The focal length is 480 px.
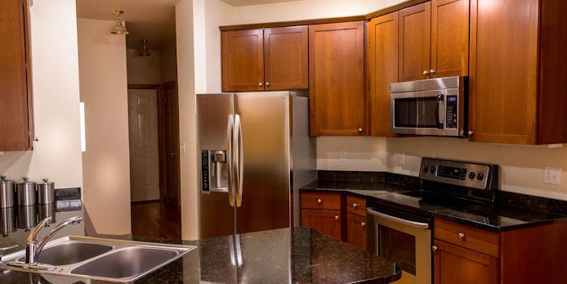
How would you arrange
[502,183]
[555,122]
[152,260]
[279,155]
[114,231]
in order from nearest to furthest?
[152,260] → [555,122] → [502,183] → [279,155] → [114,231]

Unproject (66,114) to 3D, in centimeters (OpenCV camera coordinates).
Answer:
(-154, -19, 342)

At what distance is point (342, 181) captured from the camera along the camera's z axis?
14.8 feet

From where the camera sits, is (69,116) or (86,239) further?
(69,116)

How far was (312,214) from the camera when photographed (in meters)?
4.10

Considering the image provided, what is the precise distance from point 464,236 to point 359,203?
3.63ft

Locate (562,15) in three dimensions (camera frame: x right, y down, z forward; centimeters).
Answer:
(158, -72, 274)

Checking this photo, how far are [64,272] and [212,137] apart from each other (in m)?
2.41

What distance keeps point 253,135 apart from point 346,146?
3.36 ft

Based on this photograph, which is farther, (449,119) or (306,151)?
(306,151)

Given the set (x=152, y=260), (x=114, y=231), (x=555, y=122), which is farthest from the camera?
(x=114, y=231)

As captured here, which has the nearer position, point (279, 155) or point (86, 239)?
point (86, 239)

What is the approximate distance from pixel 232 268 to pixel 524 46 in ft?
6.82

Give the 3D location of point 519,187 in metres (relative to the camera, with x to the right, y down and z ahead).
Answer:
(1.52, 0.30, 3.12)

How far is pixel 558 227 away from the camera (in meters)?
2.80

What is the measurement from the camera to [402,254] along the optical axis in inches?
134

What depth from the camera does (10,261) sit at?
1.92m

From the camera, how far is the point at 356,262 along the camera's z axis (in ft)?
6.08

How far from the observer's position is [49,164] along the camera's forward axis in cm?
340

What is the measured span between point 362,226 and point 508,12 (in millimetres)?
1859

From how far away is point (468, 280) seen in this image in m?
2.82

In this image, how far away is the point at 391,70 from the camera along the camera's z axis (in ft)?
12.6

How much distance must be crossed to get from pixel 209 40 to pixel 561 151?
9.71 ft
